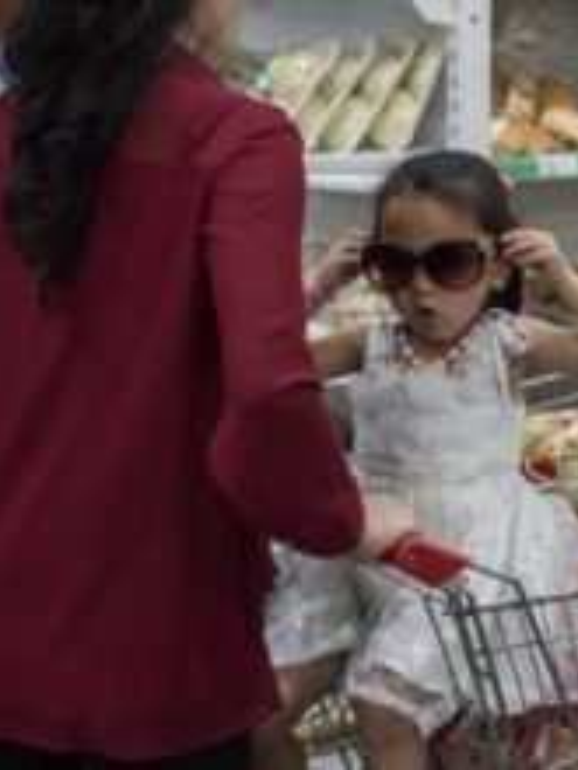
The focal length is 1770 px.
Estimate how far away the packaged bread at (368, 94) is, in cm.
317.4
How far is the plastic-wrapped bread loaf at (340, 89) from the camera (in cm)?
318.8
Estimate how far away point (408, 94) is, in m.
3.178
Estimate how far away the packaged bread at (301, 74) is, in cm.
318.6
